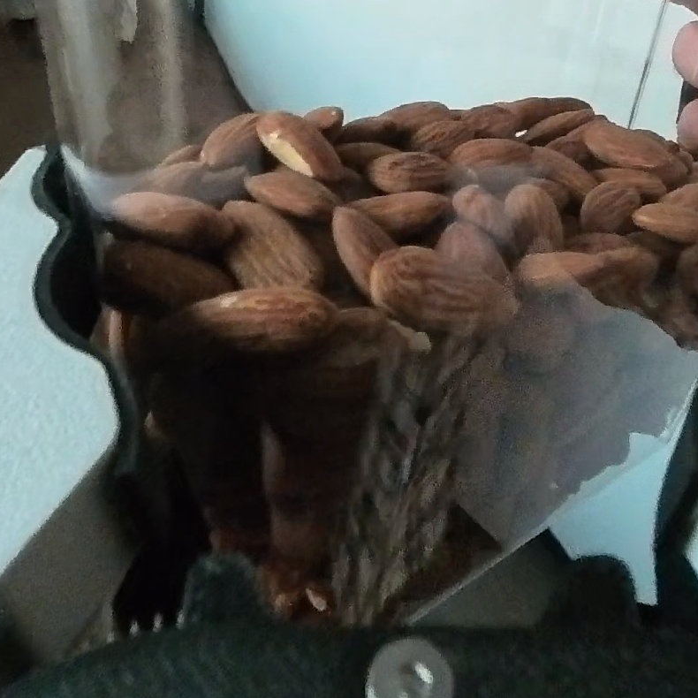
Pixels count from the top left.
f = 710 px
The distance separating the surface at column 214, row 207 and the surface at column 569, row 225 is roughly 2.5in.
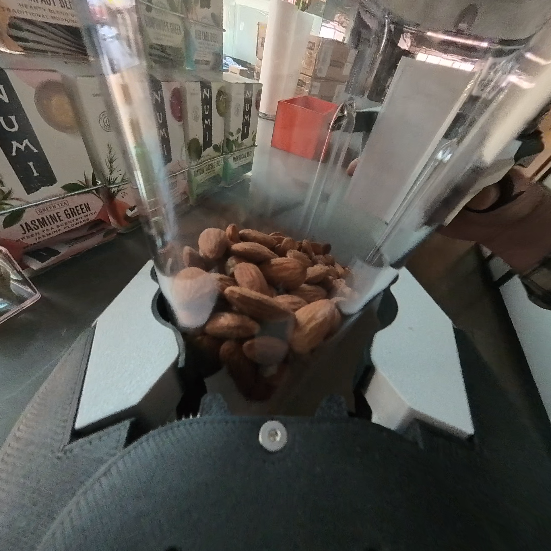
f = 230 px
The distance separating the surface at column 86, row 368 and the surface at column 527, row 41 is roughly 4.9in.
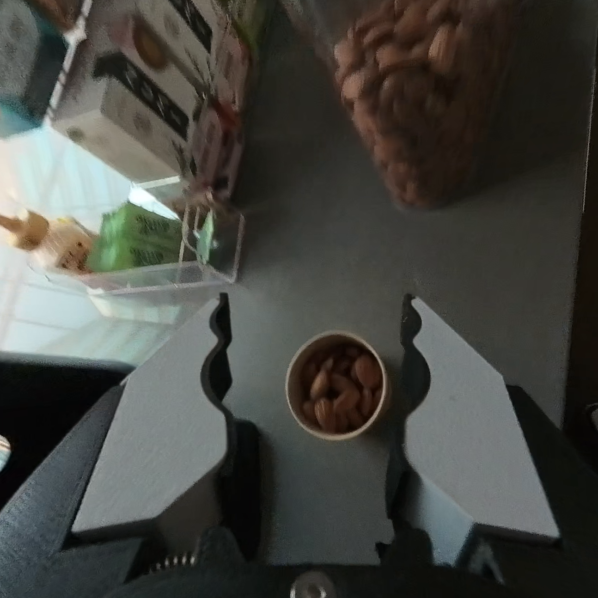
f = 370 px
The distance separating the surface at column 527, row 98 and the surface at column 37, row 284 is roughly 24.7in.
